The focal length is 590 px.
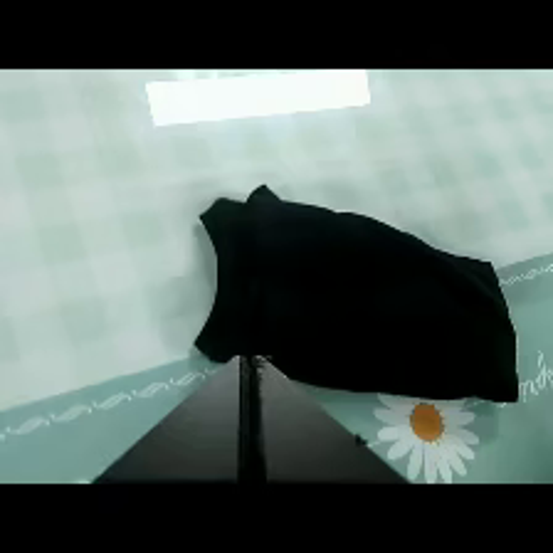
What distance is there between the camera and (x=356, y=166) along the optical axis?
68.5cm

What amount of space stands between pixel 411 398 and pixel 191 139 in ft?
1.149

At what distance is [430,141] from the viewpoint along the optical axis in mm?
739

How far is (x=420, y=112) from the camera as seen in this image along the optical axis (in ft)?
2.470

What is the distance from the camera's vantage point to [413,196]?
27.44 inches

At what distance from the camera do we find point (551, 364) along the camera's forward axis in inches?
26.47

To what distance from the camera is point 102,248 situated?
548 millimetres

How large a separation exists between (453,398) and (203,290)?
11.02 inches

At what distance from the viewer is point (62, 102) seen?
591 millimetres

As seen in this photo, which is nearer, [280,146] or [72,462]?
[72,462]

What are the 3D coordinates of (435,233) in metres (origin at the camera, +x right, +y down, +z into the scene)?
(0.206, -0.061, 0.688)

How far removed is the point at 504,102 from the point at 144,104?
0.501m

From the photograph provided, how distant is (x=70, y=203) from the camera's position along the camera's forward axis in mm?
553

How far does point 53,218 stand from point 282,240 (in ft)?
0.715

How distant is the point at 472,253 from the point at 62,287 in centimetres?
45.9

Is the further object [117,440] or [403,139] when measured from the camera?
[403,139]

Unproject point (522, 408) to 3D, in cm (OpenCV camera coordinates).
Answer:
(28.4, 13.2, 63.7)

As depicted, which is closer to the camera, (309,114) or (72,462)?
(72,462)

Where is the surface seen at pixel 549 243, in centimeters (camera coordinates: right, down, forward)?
(36.5, -5.4, 74.2)

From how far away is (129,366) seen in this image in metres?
0.516

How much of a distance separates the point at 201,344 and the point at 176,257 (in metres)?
0.088
